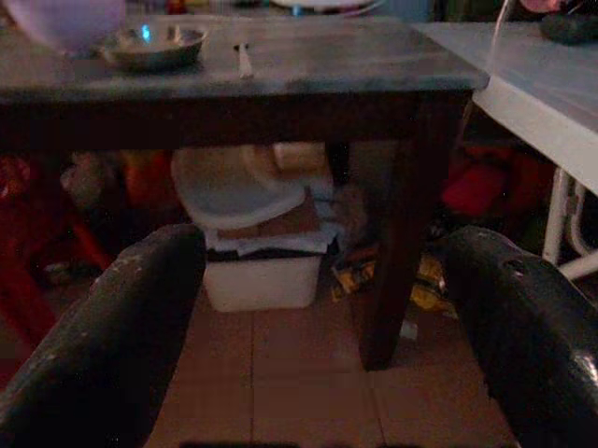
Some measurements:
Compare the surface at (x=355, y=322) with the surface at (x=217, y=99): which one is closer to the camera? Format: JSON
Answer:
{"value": "surface at (x=217, y=99)"}
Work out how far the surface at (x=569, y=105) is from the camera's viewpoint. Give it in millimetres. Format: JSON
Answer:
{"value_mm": 377}
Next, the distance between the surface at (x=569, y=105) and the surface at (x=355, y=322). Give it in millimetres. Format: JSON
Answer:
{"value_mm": 719}
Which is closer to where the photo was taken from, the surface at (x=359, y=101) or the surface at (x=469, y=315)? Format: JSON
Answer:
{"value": "surface at (x=469, y=315)"}
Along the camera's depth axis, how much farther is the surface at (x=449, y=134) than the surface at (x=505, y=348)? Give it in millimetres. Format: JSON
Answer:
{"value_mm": 409}
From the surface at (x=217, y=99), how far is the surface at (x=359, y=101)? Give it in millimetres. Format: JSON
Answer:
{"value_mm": 163}
